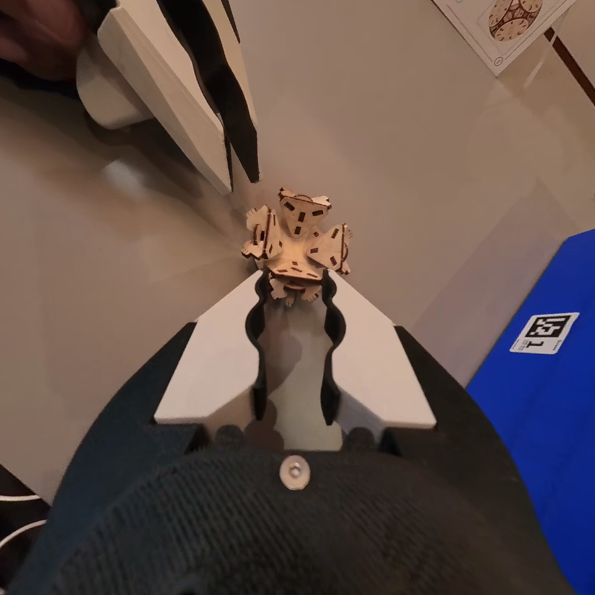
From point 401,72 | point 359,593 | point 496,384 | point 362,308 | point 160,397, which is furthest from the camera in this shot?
point 401,72

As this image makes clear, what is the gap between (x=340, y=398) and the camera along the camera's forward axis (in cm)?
7.1

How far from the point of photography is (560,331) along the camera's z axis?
0.577ft

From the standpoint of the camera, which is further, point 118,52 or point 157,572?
point 118,52

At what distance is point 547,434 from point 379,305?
110 millimetres

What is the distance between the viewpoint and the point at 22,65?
124 millimetres

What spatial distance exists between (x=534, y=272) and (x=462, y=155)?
0.415 ft

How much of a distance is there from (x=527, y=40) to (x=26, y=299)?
430 millimetres

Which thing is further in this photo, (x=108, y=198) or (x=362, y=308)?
(x=108, y=198)

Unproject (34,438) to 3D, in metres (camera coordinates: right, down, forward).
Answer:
(-0.134, 0.071, 0.131)

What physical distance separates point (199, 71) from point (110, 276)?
0.116 metres

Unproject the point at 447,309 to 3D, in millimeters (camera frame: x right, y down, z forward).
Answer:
(121, 9, 208)

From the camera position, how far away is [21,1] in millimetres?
90

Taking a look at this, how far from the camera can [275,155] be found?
183mm

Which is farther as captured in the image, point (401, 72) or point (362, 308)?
point (401, 72)

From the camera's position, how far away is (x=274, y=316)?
0.560 ft

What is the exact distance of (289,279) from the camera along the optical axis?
0.468 feet

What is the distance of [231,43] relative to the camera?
0.121 meters

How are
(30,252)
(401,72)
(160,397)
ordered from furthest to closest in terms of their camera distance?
(401,72), (30,252), (160,397)

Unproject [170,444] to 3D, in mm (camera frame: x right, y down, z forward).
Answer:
(-29, 33, 58)

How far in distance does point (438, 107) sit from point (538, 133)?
0.123 metres

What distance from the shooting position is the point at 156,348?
0.150 metres

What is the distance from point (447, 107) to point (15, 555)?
17.40 inches
